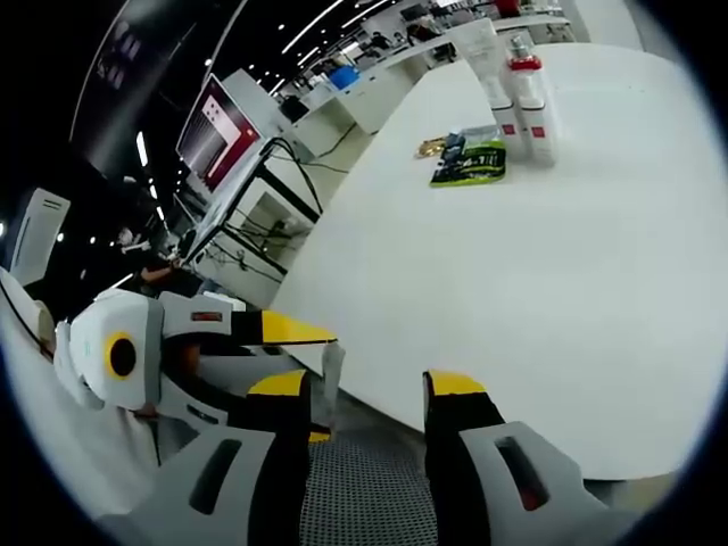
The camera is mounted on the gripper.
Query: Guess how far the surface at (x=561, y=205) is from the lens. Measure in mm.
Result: Estimated at 186 millimeters.
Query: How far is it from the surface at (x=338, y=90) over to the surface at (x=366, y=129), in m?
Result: 0.665 meters
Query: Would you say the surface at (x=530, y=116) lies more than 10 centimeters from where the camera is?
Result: Yes
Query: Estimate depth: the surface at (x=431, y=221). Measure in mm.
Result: Approximately 292 millimeters.
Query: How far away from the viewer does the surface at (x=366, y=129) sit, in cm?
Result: It's 276.2 centimeters away.
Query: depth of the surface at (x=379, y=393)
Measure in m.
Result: Looks like 0.209 meters.
